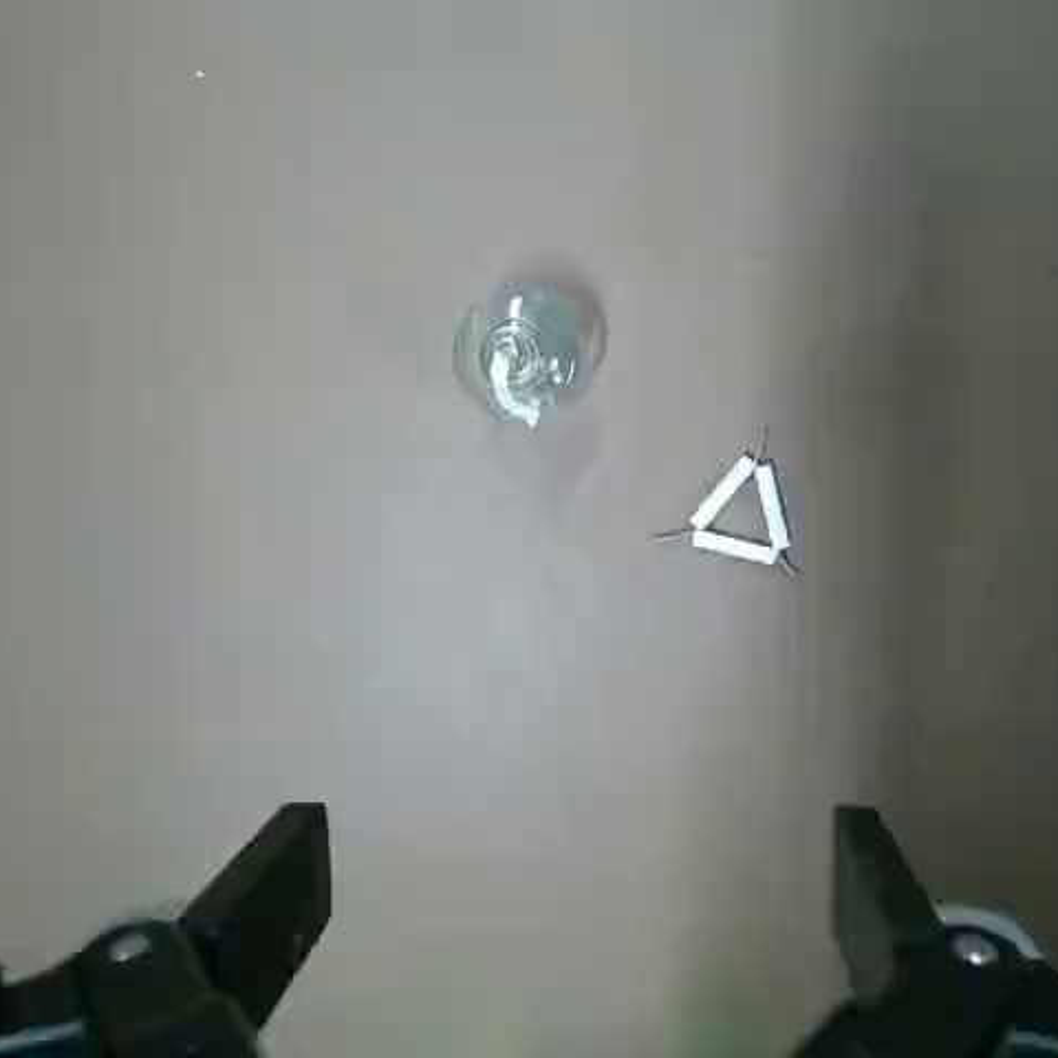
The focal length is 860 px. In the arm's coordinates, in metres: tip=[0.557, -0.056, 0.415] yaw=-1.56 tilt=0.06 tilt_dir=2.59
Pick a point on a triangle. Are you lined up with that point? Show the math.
Triangle: at (737, 545)
Going straight down, the gripper lands at: (650, 506)
Gap right in the image ≈ 0.058 m
Gap up in the image ≈ -0.026 m
Image right, in the arm's axes = (cos(yaw), sin(yaw)) = (cos(-1.56), sin(-1.56)) = (0.011, -1.000)
Image up, in the arm's axes = (-sin(yaw), cos(yaw)) = (1.000, 0.011)
Move = gap right × image right + gap up × image up = 0.058 × (0.011, -1.000) + (-0.026) × (1.000, 0.011) = (-0.025, -0.058) m
Goal = tip + move = (0.557, -0.056) + (-0.025, -0.058) = (0.532, -0.114) m
Length of the move = √((-0.025)² + (-0.058)²) = 0.063 m
Lined up (within 0.02 m)? 0.063 ≥ 0.02, so no
